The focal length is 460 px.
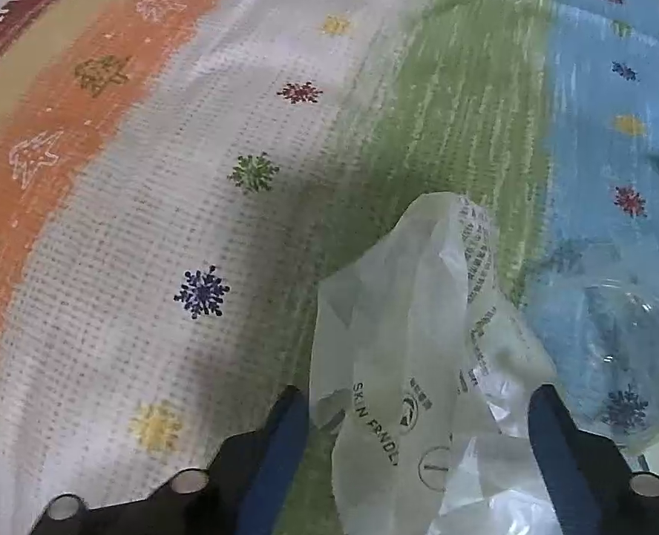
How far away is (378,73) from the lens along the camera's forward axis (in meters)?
0.238

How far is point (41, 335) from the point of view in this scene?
0.580ft

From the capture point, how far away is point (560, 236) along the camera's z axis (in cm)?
19.5

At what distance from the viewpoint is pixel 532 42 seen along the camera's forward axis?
0.842ft

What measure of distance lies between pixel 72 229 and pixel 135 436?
10.3 centimetres

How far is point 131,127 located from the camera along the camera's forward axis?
0.735 feet

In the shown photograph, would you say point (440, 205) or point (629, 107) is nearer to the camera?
point (440, 205)

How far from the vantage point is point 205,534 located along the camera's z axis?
0.067 m

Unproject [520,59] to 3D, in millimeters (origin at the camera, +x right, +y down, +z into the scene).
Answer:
(114, -133, 248)

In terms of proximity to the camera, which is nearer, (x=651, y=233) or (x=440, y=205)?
(x=440, y=205)

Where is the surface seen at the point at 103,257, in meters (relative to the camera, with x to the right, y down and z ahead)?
(-0.105, -0.005, 0.193)

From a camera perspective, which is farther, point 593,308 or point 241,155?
point 241,155

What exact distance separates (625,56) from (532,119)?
12.9 centimetres

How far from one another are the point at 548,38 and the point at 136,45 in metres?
0.276

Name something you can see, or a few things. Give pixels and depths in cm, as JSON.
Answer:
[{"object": "soft white bag", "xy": [412, 389], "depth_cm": 10.8}]

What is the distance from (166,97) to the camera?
232mm

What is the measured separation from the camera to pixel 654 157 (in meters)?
0.219

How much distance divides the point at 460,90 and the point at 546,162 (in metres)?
0.063
